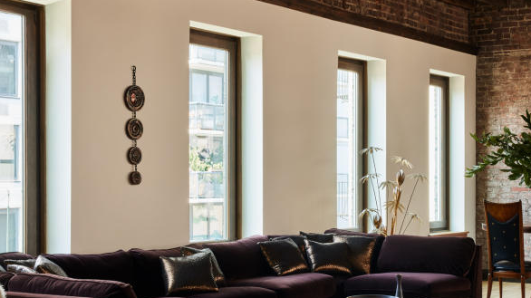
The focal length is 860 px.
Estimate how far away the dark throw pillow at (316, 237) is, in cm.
755.1
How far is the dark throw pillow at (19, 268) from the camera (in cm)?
485.9
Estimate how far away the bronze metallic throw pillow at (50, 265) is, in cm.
498.0
